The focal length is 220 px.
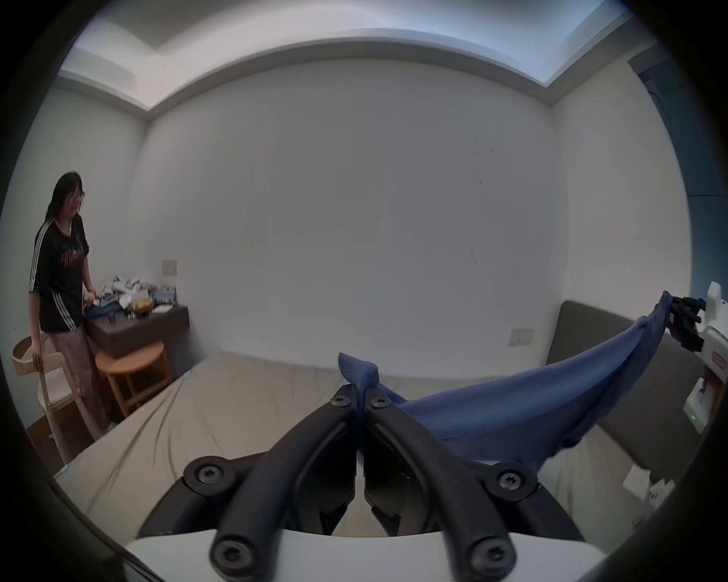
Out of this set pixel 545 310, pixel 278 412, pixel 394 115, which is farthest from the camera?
pixel 545 310

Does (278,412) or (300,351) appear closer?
(278,412)

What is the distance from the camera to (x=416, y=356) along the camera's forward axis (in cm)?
104.2

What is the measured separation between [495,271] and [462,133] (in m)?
0.74

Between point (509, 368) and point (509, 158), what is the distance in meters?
1.19

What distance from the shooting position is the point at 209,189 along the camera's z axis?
0.94 meters

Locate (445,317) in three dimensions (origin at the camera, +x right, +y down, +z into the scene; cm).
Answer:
(39.8, 12.5, 100.2)

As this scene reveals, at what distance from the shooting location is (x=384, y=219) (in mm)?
942

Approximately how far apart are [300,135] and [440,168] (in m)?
0.72

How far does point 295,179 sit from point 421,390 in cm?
118.7

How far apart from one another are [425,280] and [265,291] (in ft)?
2.60

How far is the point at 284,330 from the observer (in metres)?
1.05

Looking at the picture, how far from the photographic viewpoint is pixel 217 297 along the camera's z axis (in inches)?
41.17

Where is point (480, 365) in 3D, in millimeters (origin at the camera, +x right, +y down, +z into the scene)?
(643, 404, 1037)

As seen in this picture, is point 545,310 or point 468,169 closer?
point 468,169

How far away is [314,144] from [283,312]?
86.5 cm

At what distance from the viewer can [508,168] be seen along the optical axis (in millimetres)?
857

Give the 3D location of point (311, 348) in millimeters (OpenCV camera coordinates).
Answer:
(-273, 286, 1061)

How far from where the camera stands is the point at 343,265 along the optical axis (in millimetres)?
984

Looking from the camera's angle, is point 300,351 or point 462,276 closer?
point 462,276

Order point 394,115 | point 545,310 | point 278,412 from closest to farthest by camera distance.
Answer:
point 278,412
point 394,115
point 545,310

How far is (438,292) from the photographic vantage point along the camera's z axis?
0.98 meters

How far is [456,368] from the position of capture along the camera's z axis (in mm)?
1045
